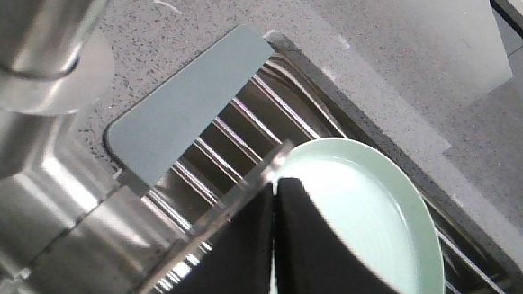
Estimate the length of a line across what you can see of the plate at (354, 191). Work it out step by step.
Actual span ≈ 15.6 cm
Endpoints: (302, 144), (443, 272)
Span in pixels = √((443 − 302)² + (272 − 144)²) = 190 px
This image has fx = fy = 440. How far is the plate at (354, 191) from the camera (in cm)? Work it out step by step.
Depth = focal length × actual span ÷ span in pixels = 440 × 15.6 ÷ 190 = 36.1 cm
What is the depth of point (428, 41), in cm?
72.0
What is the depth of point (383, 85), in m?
0.51
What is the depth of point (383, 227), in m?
0.38
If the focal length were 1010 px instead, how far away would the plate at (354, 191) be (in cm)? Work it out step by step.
Depth = focal length × actual span ÷ span in pixels = 1010 × 15.6 ÷ 190 = 82.9 cm
